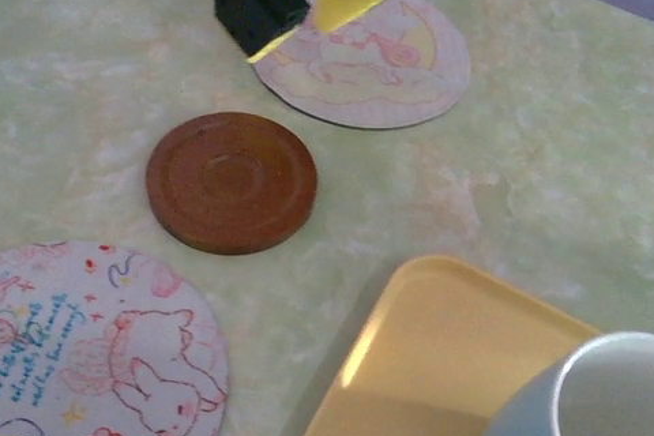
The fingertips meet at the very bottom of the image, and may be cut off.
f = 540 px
The printed bunny coaster at (71, 345) lies roughly 229 mm from the fingertips.
Aligning the TCP with the brown round coaster at (232, 179) requires a shift to the left.
